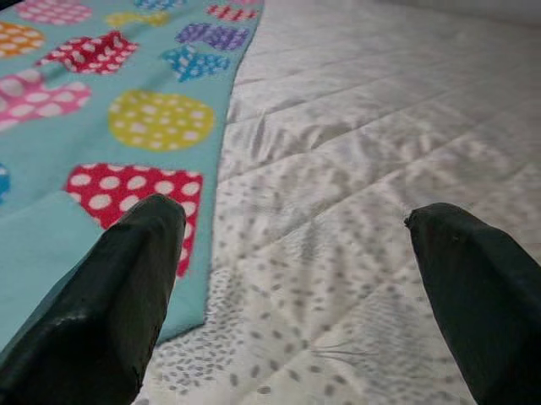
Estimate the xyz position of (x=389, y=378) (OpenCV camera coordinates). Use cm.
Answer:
(8.5, 12.9, 24.9)

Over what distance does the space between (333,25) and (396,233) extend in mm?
738

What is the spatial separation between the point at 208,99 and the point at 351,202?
10.53 inches

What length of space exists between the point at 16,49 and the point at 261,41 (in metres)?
0.442

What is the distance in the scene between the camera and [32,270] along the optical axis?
0.265m

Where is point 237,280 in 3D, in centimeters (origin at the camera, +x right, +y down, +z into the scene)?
(-2.9, 6.9, 29.4)

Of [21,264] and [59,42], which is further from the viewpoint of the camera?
[59,42]

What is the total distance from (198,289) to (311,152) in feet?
0.822

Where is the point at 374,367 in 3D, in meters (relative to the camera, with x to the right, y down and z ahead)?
(0.076, 0.123, 0.254)

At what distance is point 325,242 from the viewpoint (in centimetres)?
34.1

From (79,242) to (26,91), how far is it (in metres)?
0.297

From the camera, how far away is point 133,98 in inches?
18.93

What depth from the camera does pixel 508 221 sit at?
39.8 cm

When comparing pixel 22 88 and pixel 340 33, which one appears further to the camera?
pixel 340 33

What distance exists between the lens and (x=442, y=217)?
88 mm

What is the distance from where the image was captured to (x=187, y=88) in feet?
1.731

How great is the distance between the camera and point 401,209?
0.391 metres

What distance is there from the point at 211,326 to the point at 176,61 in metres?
0.487

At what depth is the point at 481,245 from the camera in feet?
0.236

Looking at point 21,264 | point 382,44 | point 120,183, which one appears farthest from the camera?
point 382,44

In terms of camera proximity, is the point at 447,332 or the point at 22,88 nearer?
the point at 447,332

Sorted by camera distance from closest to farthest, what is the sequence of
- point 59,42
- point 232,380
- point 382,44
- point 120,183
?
point 232,380, point 120,183, point 59,42, point 382,44

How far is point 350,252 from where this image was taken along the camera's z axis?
0.335 meters
